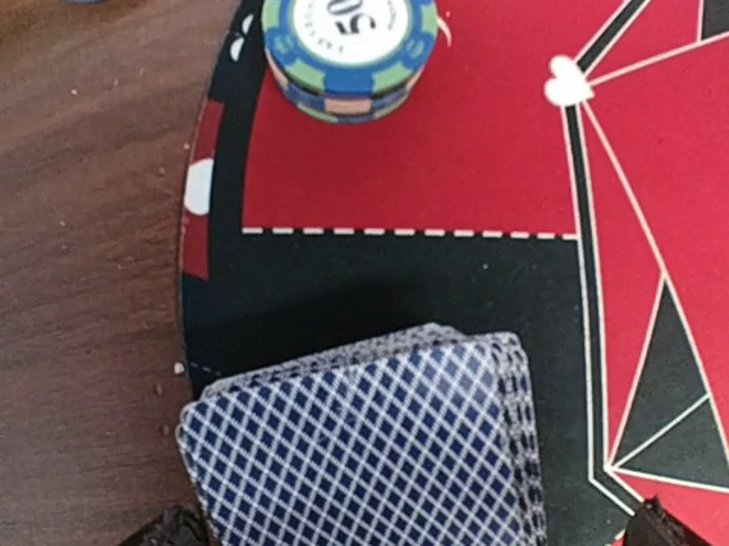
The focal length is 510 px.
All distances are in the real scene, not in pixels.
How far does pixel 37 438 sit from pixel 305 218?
98mm

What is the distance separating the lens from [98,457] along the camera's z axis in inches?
4.72

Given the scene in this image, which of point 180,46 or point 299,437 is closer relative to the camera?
point 299,437

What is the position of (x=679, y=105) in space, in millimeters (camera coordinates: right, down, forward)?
(99, -54, 136)

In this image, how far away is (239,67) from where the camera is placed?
0.13m

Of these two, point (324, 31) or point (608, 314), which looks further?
point (608, 314)

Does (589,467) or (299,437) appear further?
(589,467)

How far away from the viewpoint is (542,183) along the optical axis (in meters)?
0.13

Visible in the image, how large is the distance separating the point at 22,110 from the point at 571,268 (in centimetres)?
16.5

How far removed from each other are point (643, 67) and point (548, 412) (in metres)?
0.11

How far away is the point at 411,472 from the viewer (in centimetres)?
9.1

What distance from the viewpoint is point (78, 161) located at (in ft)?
0.41

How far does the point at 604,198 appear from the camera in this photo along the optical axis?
13.1 centimetres

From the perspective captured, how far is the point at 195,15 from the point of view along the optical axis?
129 mm

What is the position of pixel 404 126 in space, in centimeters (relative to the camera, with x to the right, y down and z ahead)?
(1.0, -3.8, 12.8)

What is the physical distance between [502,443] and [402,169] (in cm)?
7.1

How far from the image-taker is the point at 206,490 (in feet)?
0.30

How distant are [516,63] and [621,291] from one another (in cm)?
7.1

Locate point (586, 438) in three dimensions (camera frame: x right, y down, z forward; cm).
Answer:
(6.1, 4.6, 12.7)

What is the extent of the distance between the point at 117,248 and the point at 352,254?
6.2 centimetres

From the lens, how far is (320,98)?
4.35 inches
